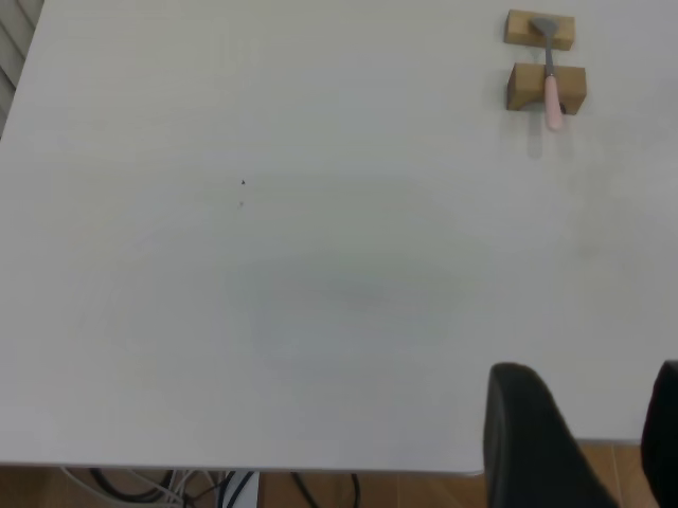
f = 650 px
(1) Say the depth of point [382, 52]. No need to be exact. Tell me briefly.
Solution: The scene depth at point [382, 52] is 61 cm.
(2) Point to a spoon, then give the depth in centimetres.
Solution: [551, 74], 54 cm
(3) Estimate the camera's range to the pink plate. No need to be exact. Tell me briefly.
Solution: The camera can't see the pink plate from here.
